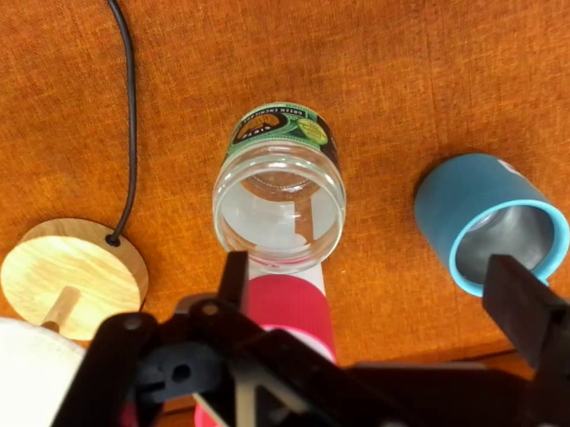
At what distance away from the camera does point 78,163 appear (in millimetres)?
359

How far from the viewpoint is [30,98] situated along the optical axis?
333 mm

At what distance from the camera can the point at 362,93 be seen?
0.34 meters

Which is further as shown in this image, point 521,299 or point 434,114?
point 434,114

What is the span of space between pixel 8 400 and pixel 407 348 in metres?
0.38

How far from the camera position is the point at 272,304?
1.047 ft

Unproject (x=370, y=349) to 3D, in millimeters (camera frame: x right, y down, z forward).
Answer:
(96, 152, 486)

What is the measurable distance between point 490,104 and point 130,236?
325 mm

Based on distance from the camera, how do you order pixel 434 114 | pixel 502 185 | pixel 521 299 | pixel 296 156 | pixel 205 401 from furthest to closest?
1. pixel 434 114
2. pixel 502 185
3. pixel 296 156
4. pixel 521 299
5. pixel 205 401

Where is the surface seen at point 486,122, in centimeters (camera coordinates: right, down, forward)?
(16.1, -7.3, 34.8)

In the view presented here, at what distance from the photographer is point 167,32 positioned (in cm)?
31.4

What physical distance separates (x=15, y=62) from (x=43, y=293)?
194 mm

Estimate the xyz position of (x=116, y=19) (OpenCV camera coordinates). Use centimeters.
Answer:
(-11.6, -13.5, 30.4)

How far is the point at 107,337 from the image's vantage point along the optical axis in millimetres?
102

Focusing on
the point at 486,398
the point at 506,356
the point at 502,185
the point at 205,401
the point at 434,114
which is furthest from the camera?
the point at 506,356

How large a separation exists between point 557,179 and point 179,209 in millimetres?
330

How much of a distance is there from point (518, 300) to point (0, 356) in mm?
280

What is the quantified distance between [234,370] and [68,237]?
0.32 m

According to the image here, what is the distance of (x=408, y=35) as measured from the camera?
0.32 metres

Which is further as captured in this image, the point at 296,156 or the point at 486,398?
the point at 296,156

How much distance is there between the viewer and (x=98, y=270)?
1.264ft

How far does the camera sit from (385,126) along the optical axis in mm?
349

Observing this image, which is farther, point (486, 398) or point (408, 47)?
point (408, 47)
